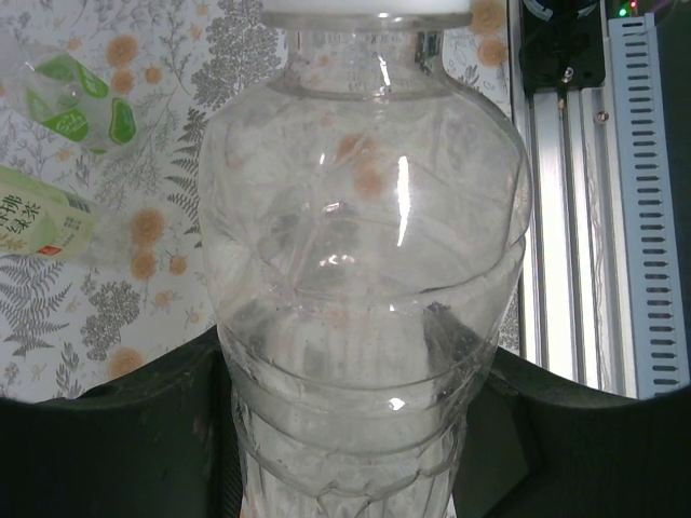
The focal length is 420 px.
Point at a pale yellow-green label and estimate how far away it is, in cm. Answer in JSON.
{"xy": [46, 221], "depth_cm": 32.5}
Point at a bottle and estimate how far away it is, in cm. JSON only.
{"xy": [51, 89], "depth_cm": 35.4}
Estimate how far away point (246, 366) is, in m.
0.099
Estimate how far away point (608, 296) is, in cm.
36.7
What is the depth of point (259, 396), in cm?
9.6
